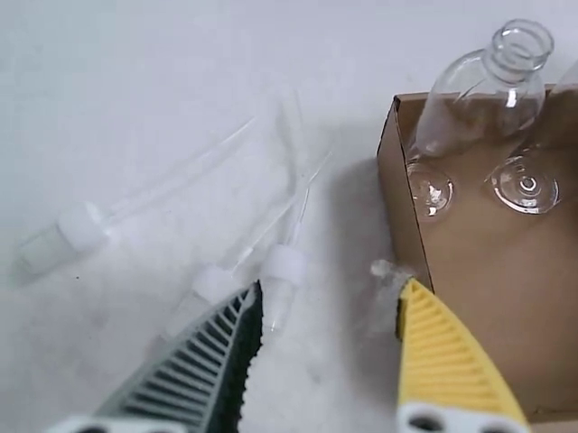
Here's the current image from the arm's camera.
- pixel (x=125, y=169) distance from lens: 9.3 inches.
- camera-nearest of pixel (x=514, y=338) and pixel (x=468, y=166): Pixel (x=514, y=338).
- foreground pick, pixel (x=6, y=332) vs pixel (x=117, y=156): Pixel (x=6, y=332).
- lens-to-pixel (x=284, y=397) distance: 7.4 inches.
- estimated depth of pixel (x=378, y=373): 7.5 inches.
